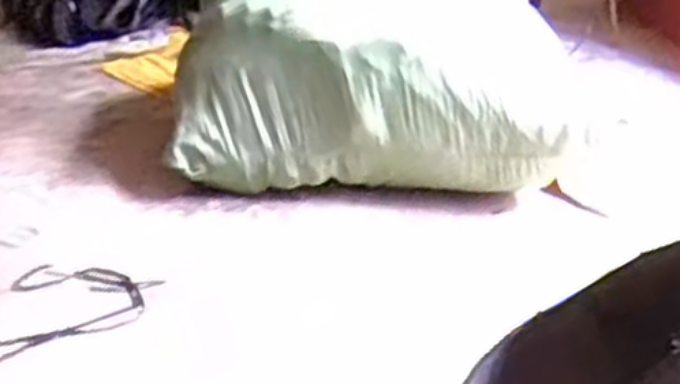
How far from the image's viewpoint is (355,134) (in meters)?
1.723

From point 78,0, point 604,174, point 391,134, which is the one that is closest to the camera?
point 391,134

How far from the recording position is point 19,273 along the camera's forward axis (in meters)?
1.544

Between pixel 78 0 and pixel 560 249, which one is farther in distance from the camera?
pixel 78 0

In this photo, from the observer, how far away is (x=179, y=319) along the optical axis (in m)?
1.454

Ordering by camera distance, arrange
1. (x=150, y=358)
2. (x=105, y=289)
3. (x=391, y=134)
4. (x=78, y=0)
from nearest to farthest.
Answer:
(x=150, y=358), (x=105, y=289), (x=391, y=134), (x=78, y=0)

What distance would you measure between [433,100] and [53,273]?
68.1 centimetres

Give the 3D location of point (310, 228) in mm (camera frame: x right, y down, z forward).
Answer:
(-51, 65, 1728)

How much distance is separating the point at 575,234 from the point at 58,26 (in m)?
1.397

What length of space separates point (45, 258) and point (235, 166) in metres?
0.371

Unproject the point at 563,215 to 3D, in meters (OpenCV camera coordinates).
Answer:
(0.429, 0.045, 1.872)

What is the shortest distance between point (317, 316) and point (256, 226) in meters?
0.329

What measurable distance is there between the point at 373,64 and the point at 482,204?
1.254 feet

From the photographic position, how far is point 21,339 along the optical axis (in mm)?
1395

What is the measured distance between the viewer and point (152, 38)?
2.504 m

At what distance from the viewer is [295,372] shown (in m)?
1.319

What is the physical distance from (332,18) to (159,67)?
32.12 inches

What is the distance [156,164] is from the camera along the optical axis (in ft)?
6.077

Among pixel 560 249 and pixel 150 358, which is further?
pixel 560 249

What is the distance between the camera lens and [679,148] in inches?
88.12

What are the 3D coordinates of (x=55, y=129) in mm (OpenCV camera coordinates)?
(-584, -129, 2037)

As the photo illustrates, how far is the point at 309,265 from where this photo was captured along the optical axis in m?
1.615

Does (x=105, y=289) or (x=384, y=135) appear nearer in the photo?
(x=105, y=289)
